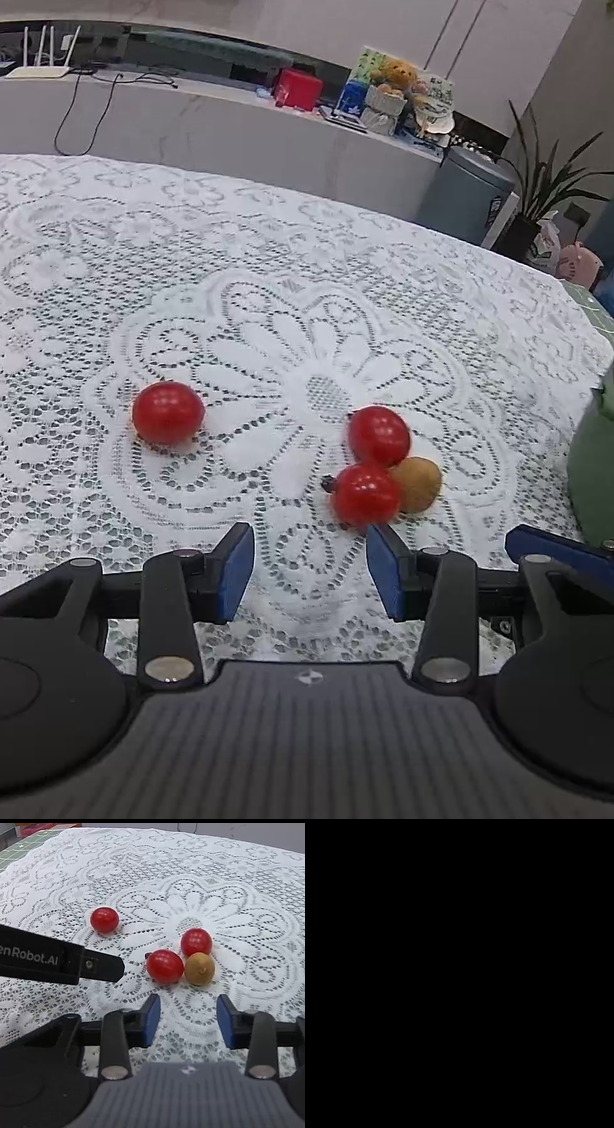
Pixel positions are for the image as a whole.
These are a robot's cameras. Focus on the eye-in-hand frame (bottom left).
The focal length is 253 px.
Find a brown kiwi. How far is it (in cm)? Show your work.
Location: (200, 968)
Opposite edges: (199, 952), (199, 986)
Size in pixels = 986 − 952 = 34 px
Actual size ≈ 2.9 cm
Depth = focal length × actual size / size in pixels = 253 × 2.9 / 34 = 21.6 cm
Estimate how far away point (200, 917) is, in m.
0.292
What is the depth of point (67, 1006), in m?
0.197
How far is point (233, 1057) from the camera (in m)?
0.169
